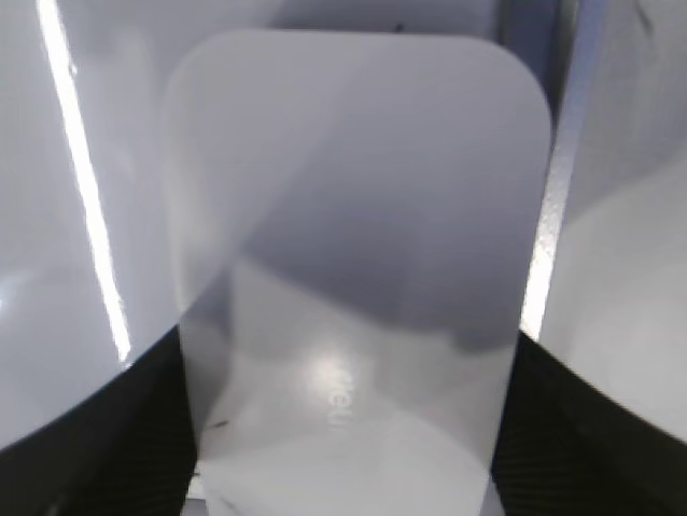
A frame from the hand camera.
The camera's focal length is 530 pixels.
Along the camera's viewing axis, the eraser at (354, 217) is 0.086 metres out.
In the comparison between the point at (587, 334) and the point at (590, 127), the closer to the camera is the point at (590, 127).
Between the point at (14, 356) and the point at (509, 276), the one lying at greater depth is the point at (14, 356).
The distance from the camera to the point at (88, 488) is 0.062 metres.
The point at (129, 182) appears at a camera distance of 0.120 metres.
